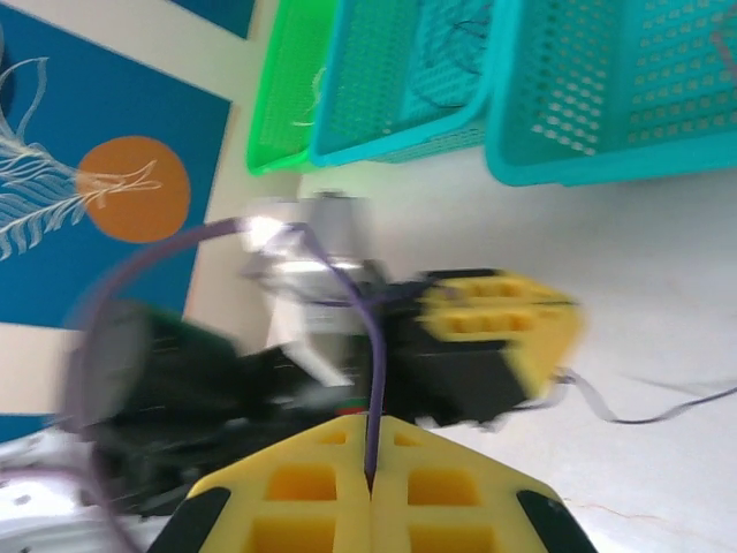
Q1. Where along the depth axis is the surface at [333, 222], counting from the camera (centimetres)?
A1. about 16.6 cm

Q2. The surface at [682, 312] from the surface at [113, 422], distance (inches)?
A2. about 12.8 in

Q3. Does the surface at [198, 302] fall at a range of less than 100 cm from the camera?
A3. yes

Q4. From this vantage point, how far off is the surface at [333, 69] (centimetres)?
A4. about 52.7 cm

